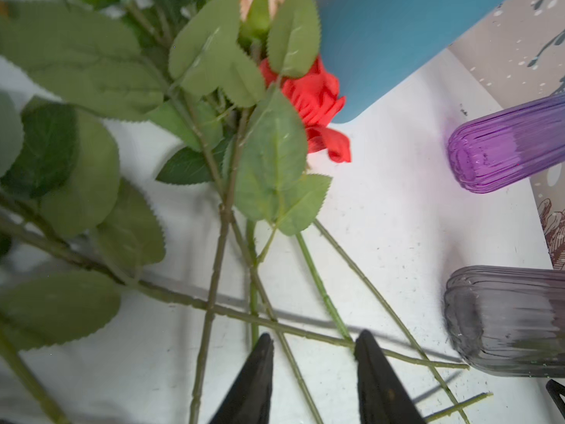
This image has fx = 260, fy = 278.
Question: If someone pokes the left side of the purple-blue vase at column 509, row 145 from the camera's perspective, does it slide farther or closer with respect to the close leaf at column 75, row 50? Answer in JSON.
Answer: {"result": "farther"}

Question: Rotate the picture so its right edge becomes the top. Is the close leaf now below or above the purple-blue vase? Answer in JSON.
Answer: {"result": "below"}

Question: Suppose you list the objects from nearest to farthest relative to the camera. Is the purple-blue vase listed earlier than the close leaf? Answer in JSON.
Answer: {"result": "no"}

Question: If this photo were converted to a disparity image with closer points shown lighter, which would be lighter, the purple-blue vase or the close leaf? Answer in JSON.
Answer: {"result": "the close leaf"}

